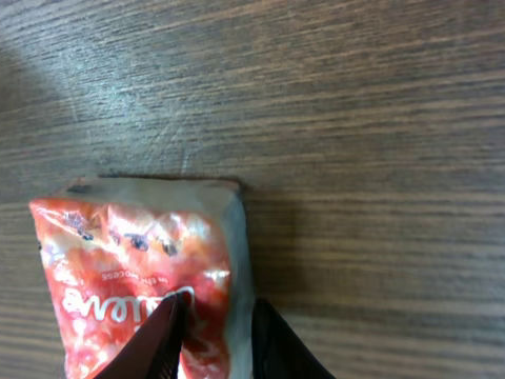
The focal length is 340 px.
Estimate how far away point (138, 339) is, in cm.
6.8
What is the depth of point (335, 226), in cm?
8.9
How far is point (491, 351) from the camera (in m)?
0.083
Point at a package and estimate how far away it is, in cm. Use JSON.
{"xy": [141, 237], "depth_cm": 9.0}
